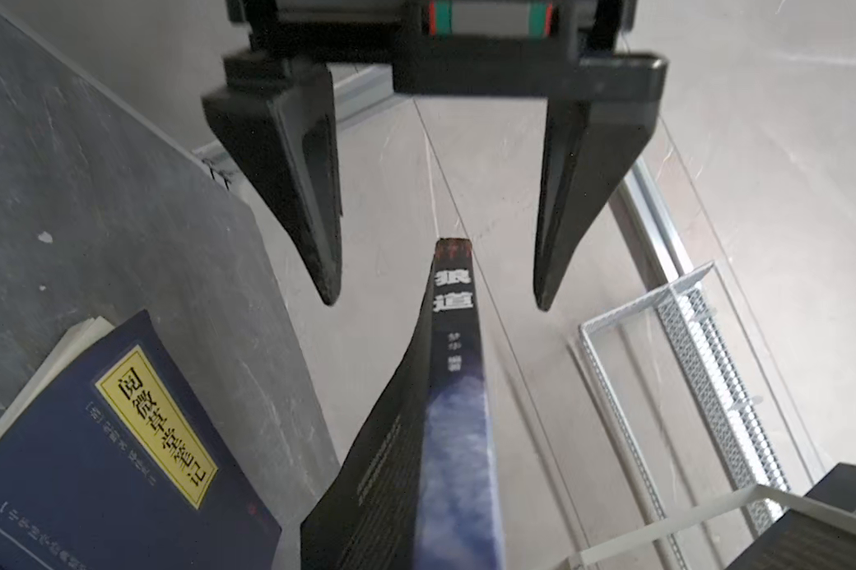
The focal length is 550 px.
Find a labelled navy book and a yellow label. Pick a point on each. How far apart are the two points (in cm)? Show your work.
Labelled navy book: pixel (101, 505), depth ≈ 25.9 cm
Yellow label: pixel (134, 391), depth ≈ 29.0 cm
Gap across the image ≈ 4.8 cm
Depth gap = 29.0 - 25.9 = 3.1 cm
Straight-line distance = √(gap across the image² + depth gap²) = √(4.8² + 3.1²) = 5.7 cm
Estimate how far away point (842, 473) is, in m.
0.382
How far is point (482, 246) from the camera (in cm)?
64.4
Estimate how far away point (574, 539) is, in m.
0.599
